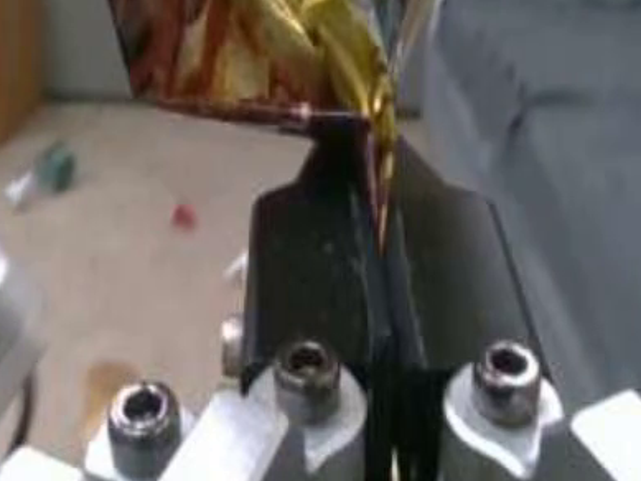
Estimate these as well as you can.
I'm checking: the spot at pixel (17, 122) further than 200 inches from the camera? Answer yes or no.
No

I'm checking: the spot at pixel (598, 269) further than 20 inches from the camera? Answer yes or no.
Yes

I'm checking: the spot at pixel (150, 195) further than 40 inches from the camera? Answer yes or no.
Yes

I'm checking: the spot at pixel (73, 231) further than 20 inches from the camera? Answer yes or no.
Yes

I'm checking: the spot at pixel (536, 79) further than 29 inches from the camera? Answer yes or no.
Yes

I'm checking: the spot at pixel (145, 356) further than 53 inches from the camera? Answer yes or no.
No

